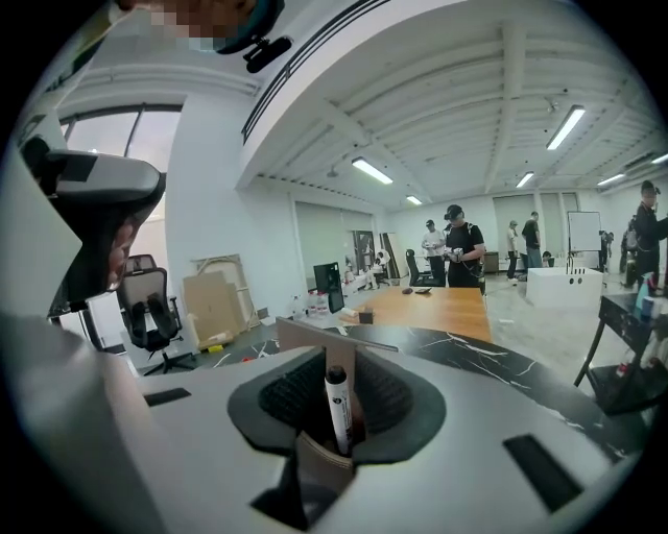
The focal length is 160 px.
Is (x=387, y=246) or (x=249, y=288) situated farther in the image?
(x=387, y=246)

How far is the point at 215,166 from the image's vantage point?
2241mm

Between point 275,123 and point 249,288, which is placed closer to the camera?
point 275,123

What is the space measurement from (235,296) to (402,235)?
616.1cm

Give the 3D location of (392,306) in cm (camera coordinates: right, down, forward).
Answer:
(52.4, 37.7, 137.5)

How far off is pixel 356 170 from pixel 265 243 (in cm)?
251.6

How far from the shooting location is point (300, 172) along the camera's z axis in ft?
9.75

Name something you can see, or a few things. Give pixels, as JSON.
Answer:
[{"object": "marker", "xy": [336, 409]}]

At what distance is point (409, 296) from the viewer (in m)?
1.54

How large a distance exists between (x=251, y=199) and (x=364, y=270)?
447.1cm

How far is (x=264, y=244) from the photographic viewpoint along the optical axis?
9.960 feet

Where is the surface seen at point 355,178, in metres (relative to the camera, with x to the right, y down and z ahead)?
(0.485, -2.143, 3.612)

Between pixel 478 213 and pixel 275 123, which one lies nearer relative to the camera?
pixel 275 123

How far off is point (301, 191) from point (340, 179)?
102.3cm

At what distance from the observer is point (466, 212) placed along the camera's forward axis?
4.56 meters

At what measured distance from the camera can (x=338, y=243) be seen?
4.90 m

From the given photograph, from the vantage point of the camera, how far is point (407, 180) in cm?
373.0

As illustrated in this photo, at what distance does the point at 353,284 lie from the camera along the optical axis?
14.936ft
